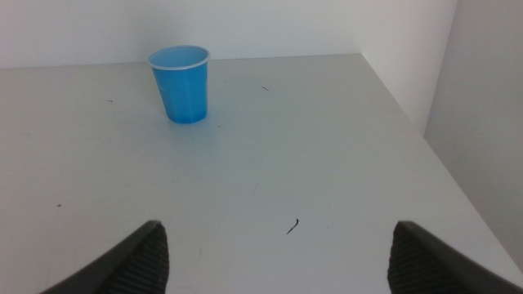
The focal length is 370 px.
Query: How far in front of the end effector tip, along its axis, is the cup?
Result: 0.324 m
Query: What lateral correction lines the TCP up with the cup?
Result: left 0.100 m
